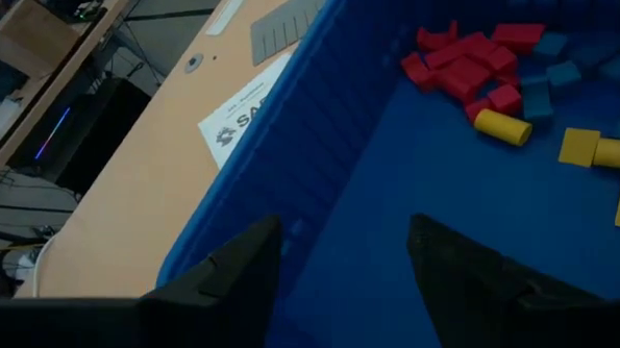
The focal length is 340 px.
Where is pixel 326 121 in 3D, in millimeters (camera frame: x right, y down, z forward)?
(22, -70, 447)

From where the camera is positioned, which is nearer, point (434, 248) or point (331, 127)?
point (434, 248)

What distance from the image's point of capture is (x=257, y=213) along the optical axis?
0.402m

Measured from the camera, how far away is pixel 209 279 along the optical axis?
65 millimetres

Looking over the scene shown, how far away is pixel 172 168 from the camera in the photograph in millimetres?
788

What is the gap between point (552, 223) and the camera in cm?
36.3

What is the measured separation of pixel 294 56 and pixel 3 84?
2.517 meters

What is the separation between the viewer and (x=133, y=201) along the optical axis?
81.1cm

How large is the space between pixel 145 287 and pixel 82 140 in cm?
123.5

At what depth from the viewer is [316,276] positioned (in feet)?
1.571

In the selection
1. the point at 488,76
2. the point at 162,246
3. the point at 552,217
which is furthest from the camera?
the point at 162,246

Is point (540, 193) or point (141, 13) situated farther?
point (141, 13)

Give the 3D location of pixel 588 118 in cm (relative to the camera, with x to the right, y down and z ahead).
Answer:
(33.1, -6.6, 38.8)

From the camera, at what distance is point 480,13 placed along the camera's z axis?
0.462 m

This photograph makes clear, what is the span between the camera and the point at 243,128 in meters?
0.697

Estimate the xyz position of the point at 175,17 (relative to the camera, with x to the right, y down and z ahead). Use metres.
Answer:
(-1.313, -1.534, 3.288)

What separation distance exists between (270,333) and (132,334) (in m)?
0.377

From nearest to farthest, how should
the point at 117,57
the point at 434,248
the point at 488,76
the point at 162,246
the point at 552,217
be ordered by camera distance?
the point at 434,248 → the point at 552,217 → the point at 488,76 → the point at 162,246 → the point at 117,57

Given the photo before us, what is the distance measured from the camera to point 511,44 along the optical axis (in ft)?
1.457

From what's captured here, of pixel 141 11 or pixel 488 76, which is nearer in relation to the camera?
pixel 488 76

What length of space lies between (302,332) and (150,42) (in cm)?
360.8

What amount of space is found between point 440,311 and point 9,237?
2780 millimetres

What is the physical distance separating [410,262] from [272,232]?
14.70 inches
